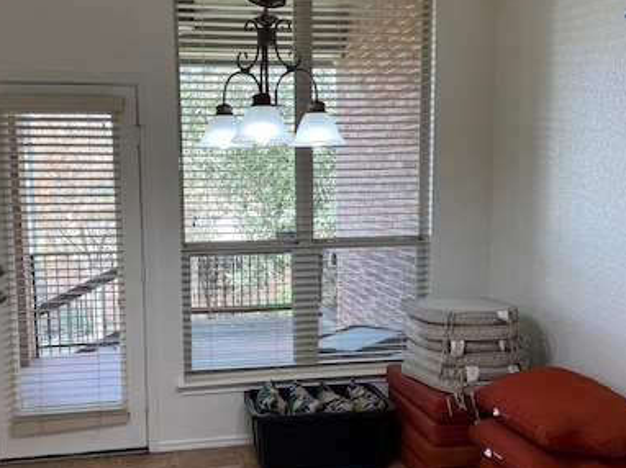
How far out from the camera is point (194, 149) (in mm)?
3302

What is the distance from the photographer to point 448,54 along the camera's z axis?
3.55 m

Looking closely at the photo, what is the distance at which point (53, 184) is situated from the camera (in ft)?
10.1

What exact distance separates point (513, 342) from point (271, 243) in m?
1.34

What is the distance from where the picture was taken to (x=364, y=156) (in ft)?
11.5

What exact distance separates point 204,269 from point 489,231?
1658 millimetres

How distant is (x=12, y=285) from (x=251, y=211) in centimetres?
130

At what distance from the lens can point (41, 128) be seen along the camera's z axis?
3071mm

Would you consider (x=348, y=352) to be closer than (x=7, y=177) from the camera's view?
No

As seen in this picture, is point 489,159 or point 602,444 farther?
point 489,159

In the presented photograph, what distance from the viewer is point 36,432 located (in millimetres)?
3164

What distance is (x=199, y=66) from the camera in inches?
129

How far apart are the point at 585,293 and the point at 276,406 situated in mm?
1576

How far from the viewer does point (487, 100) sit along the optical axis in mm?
3619

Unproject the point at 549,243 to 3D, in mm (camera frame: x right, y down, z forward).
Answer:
(1165, 48, 3161)

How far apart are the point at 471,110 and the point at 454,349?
141cm

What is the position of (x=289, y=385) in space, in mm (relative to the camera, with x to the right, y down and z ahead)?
(-134, 843, 3419)

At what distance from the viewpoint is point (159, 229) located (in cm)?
325

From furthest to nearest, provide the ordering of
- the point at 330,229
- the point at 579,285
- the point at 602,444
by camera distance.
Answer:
the point at 330,229 → the point at 579,285 → the point at 602,444

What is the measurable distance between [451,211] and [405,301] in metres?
0.65

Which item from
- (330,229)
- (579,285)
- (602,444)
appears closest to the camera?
(602,444)

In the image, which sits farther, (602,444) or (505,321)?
(505,321)

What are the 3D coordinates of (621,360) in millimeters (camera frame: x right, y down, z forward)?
(1284, 533, 2672)
